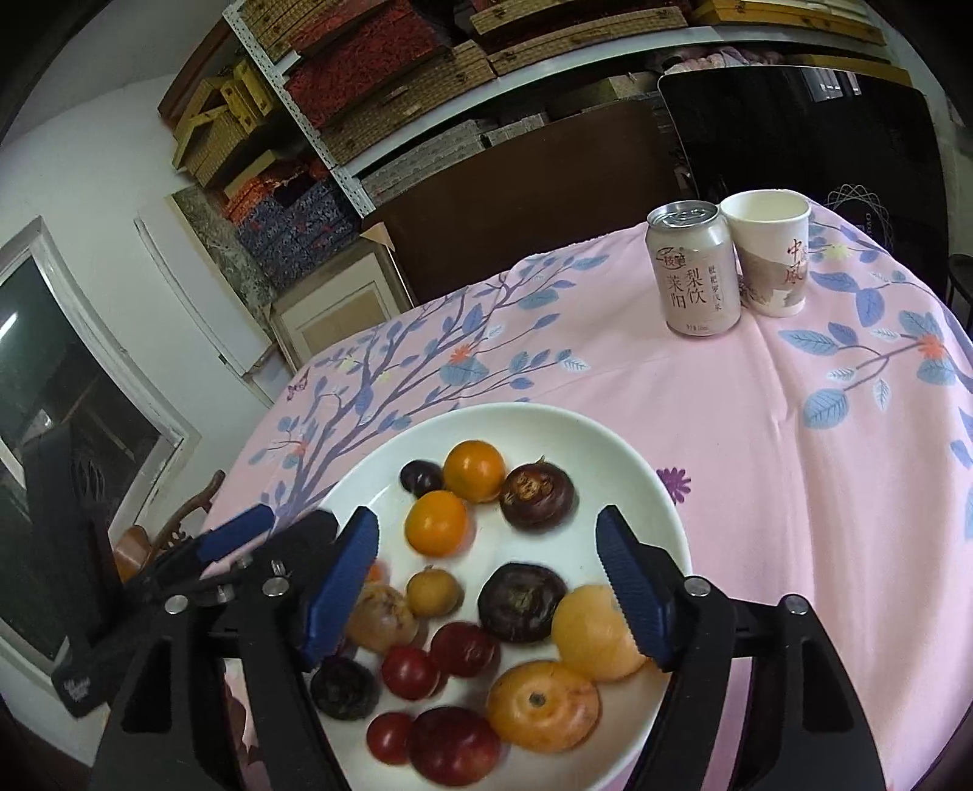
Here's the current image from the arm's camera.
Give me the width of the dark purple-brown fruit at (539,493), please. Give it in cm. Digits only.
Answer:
4.1
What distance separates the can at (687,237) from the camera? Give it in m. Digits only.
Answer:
0.198
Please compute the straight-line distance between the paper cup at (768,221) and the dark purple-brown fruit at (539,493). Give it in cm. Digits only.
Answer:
22.8
